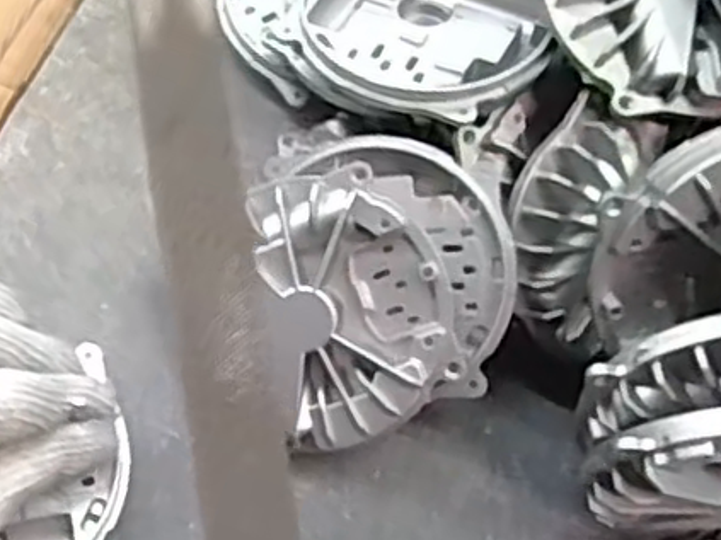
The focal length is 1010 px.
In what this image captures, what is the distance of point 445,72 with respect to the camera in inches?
16.66

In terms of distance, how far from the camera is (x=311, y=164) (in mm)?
423

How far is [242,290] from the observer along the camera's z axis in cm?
22.6

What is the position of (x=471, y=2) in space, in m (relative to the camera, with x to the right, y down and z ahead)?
(0.046, -0.116, 0.455)

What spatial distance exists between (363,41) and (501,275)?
0.370 ft

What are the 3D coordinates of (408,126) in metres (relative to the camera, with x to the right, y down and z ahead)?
(0.020, -0.064, 0.467)

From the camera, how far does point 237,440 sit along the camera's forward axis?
0.226m

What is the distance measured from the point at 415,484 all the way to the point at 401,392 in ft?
0.173

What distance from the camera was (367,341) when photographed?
413 mm

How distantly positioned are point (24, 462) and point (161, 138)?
7.23 inches

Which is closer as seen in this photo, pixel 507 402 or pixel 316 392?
pixel 316 392

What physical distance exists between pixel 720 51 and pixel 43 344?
0.283 m

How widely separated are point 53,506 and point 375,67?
220 millimetres

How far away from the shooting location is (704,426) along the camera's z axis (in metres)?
0.361

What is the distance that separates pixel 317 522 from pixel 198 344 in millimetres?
221

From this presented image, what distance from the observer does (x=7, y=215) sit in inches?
17.49

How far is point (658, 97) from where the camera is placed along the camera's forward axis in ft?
1.362

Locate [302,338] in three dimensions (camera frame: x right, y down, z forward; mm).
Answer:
(-24, 27, 399)

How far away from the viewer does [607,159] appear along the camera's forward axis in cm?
43.0
